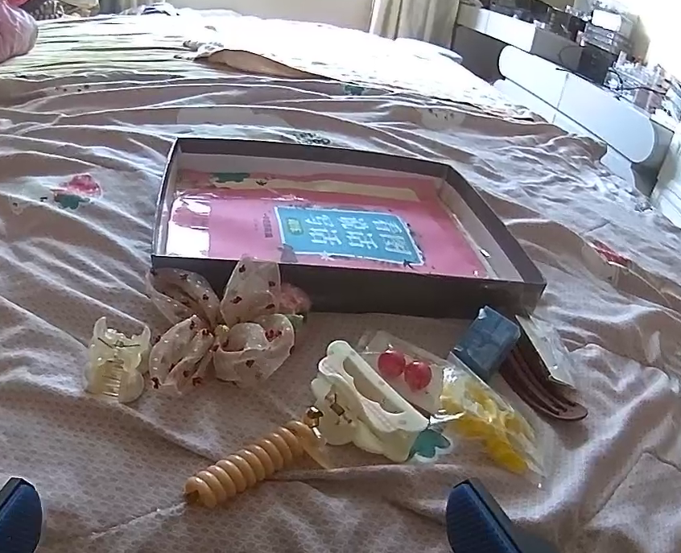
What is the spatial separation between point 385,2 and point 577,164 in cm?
222.2

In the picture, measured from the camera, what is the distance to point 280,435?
225 mm

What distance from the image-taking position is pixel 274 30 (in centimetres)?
143.9

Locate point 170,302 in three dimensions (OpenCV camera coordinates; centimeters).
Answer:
(-9.9, 1.4, 27.8)

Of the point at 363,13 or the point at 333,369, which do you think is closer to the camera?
the point at 333,369

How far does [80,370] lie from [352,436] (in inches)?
6.05

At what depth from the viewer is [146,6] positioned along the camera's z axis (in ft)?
7.140

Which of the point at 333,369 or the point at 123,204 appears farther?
the point at 123,204

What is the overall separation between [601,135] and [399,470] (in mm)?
1868

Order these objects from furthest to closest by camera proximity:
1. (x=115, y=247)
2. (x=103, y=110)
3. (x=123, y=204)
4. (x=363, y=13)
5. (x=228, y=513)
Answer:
(x=363, y=13) > (x=103, y=110) > (x=123, y=204) > (x=115, y=247) > (x=228, y=513)

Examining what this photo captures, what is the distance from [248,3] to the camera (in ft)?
8.510

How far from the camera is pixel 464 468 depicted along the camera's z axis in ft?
0.812

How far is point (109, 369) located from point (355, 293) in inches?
6.72

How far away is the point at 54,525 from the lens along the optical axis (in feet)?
0.555

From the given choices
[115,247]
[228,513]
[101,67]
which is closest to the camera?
[228,513]

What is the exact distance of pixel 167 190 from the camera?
39.8 cm

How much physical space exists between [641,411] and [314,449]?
260mm

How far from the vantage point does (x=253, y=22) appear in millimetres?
1555

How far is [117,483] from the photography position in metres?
0.195

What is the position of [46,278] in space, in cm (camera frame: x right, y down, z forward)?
(-19.4, -0.4, 29.0)

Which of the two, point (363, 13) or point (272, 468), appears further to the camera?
point (363, 13)

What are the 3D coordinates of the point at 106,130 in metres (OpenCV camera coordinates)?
(-0.266, -0.182, 0.524)

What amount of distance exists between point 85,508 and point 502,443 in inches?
8.67
